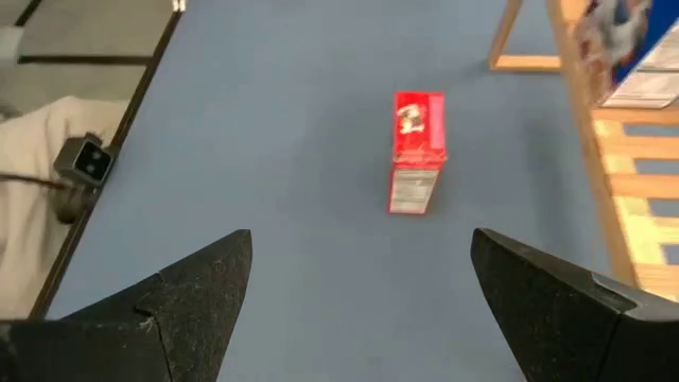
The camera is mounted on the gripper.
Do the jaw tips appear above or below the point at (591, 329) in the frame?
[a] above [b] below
a
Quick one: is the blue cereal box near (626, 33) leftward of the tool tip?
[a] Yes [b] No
b
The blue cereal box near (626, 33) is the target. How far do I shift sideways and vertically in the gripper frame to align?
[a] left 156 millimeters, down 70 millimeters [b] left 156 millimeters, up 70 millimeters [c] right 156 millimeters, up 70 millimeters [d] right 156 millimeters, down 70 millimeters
c
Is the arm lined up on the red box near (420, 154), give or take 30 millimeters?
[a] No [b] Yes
a
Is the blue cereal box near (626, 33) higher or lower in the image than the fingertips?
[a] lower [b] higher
b
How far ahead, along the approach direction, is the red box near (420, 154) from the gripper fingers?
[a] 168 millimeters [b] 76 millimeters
a
